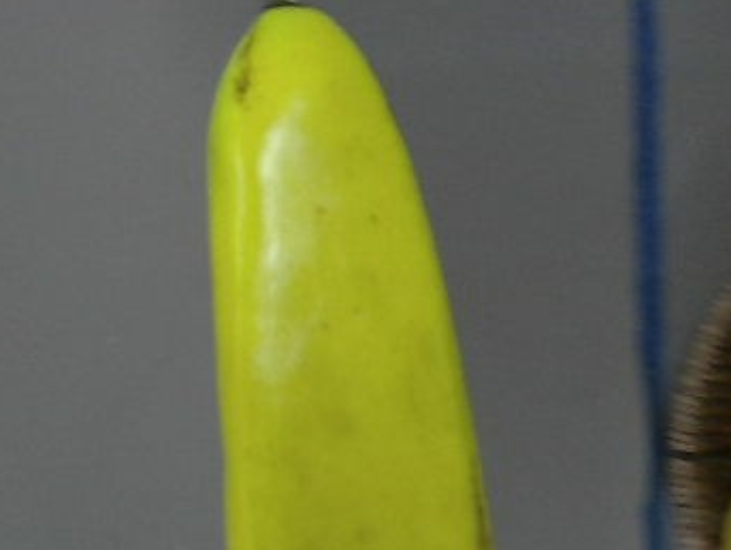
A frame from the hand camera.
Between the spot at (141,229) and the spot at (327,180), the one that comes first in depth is the spot at (327,180).
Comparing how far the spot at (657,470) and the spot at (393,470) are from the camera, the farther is the spot at (657,470).
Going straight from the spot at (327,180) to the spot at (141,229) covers 323 millimetres.
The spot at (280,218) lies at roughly 131 millimetres from the camera.
